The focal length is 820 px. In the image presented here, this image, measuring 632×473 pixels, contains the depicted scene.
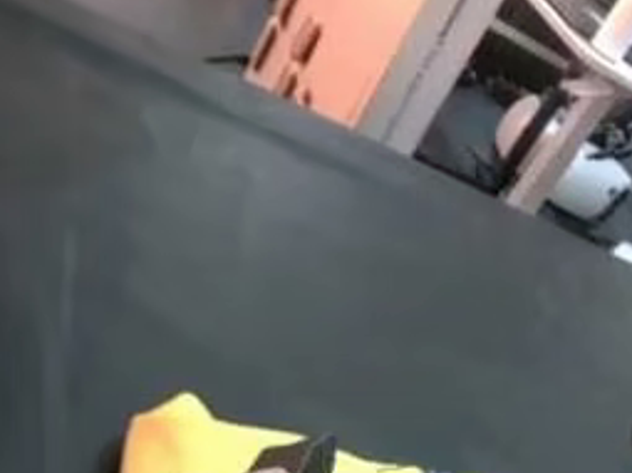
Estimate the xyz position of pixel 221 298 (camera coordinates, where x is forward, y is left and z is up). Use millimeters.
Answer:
(385, 41, -29)

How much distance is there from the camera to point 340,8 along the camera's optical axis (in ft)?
4.890

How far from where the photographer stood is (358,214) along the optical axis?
51.1cm

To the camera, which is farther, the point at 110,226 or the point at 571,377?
the point at 571,377

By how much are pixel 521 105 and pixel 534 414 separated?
116.86 inches

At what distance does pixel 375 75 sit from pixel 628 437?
89.8 centimetres

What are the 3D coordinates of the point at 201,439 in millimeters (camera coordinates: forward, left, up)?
(279, 36, -67)

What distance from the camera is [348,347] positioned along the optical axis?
1.312 feet

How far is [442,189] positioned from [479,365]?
0.625ft

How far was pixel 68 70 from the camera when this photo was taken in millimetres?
477

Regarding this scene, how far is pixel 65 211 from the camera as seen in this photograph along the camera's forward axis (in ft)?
1.258

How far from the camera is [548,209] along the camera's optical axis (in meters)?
2.986

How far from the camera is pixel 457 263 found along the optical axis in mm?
520

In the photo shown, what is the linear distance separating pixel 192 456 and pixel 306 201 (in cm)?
24.2

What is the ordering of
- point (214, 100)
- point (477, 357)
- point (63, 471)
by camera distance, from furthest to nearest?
point (214, 100)
point (477, 357)
point (63, 471)

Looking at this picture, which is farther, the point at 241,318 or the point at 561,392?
the point at 561,392

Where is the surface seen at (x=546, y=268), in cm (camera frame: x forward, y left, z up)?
(58.6, -17.2, -2.4)

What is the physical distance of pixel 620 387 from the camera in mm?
499

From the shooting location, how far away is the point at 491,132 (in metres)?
3.374

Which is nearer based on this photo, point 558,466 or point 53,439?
point 53,439

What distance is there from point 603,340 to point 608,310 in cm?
4.8

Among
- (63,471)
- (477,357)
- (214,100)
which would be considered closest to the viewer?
(63,471)

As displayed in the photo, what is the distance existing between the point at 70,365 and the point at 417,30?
98.4 cm
